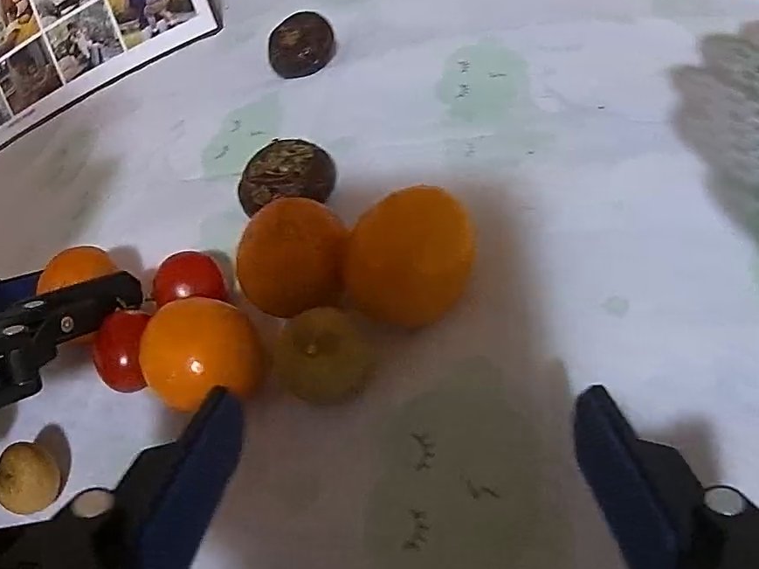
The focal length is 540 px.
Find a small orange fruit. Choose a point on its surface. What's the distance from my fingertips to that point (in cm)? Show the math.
Where the fingertips would meet: at (409, 403), depth: about 12.9 cm
Small orange fruit: at (411, 248), depth: about 14.6 cm
Forward = object depth - fingertip depth = 14.6 - 12.9 = 1.7 cm
Right of the fingertips: about 0.1 cm
Down from the fingertips: about -3.8 cm
Total distance = sqrt(forward^2 + right^2 + down^2) = sqrt(1.7^2 + 0.1^2 + (-3.8)^2) = 4.2 cm
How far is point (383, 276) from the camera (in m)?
0.147
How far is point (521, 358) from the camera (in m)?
0.146
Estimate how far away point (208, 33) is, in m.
0.381
